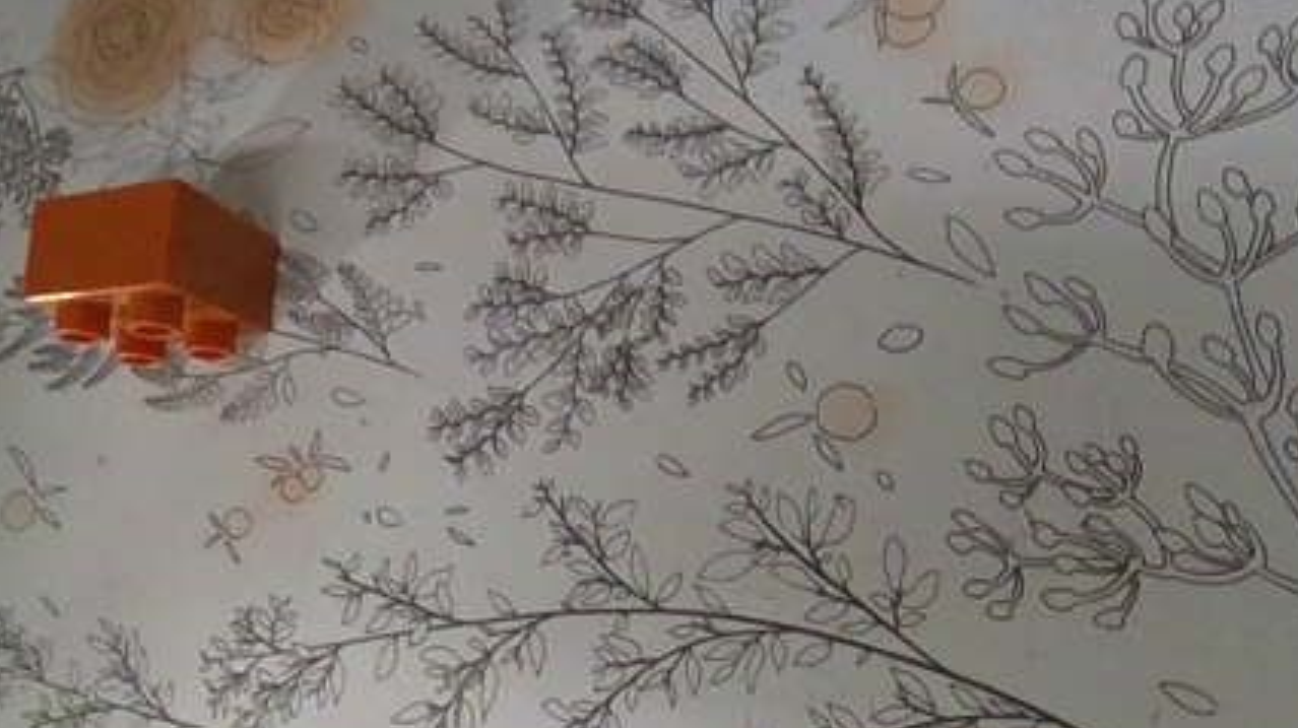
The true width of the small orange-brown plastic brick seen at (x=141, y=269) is 0.043 meters.
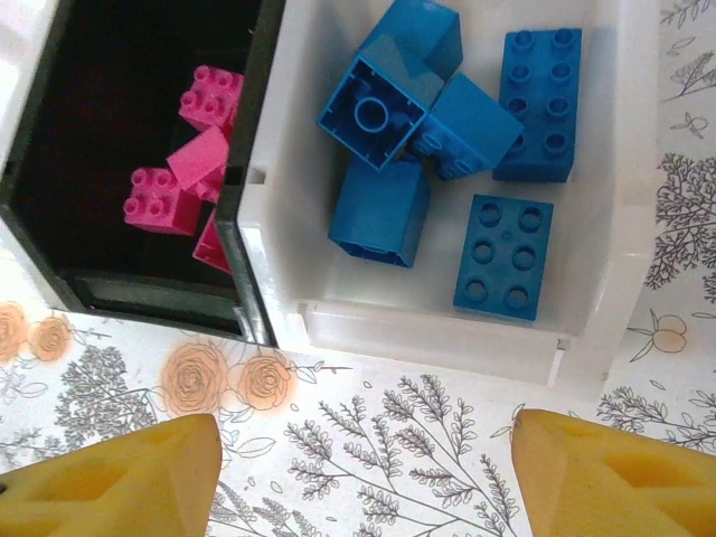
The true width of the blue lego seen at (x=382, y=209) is 0.038 meters.
